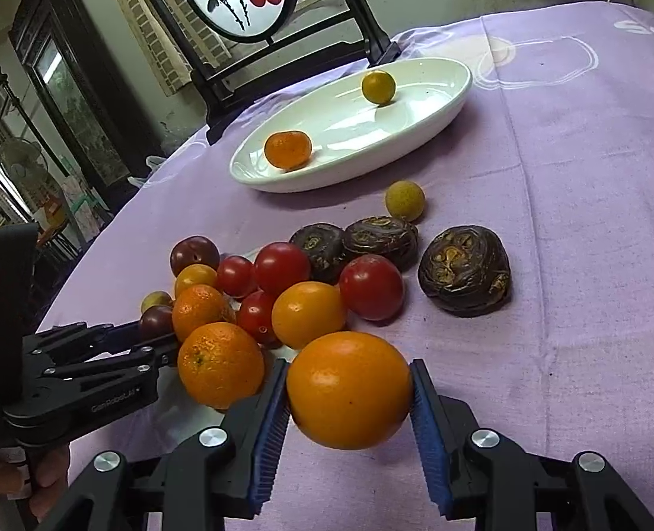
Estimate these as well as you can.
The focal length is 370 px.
How do the spot at pixel (x=204, y=421) and the spot at pixel (x=520, y=88) compare, which is closer to the camera?
Options: the spot at pixel (x=520, y=88) | the spot at pixel (x=204, y=421)
the spot at pixel (x=204, y=421)
Estimate, in the real 3D scene, the distance from the spot at pixel (x=114, y=112) to the spot at pixel (x=594, y=386).
Options: 185.9 centimeters | 123.4 centimeters
185.9 centimeters
I want to know how far the spot at pixel (x=292, y=376) is from the spot at pixel (x=385, y=383).
Options: 11.5 centimeters | 7.2 centimeters | 2.8 centimeters | 4.5 centimeters
2.8 centimeters
Between the spot at pixel (x=640, y=213) and the spot at pixel (x=385, y=383), what's closest to the camera?
Options: the spot at pixel (x=640, y=213) | the spot at pixel (x=385, y=383)
the spot at pixel (x=385, y=383)
Who is nearer to the camera, the spot at pixel (x=292, y=376) or the spot at pixel (x=114, y=112)?
Options: the spot at pixel (x=114, y=112) | the spot at pixel (x=292, y=376)
the spot at pixel (x=292, y=376)
From the camera, how far is the spot at pixel (x=594, y=386)?
Options: 1.1 centimeters | 10.4 centimeters | 5.0 centimeters | 2.4 centimeters
10.4 centimeters
